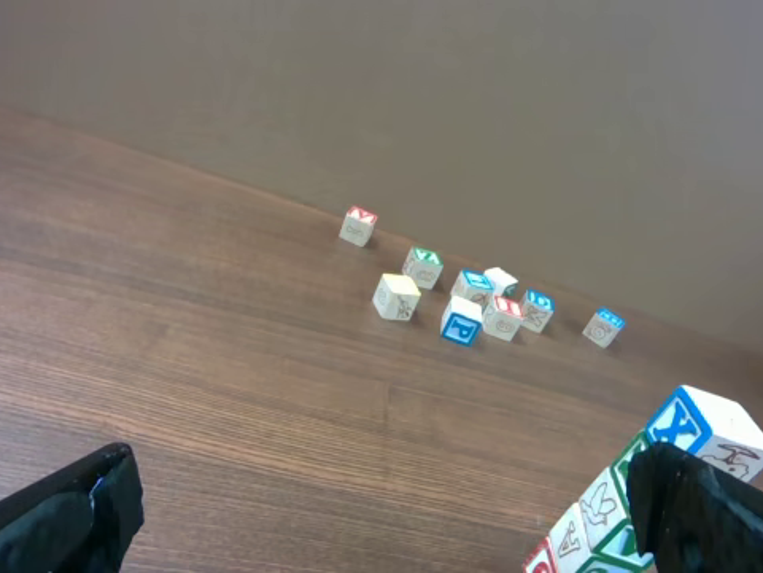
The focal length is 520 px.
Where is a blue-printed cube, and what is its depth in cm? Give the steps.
Pixel: (461, 317)
Edge pixels: (454, 342), (469, 301)
Size in the image = √((469 − 454)² + (342 − 301)²) = 44 px
True size ≈ 4.0 cm
Distance = focal length × true size ÷ size in the image = 520 × 4.0 ÷ 44 = 47.3 cm
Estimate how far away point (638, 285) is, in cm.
69.0
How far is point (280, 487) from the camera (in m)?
0.282
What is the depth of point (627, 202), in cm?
62.8
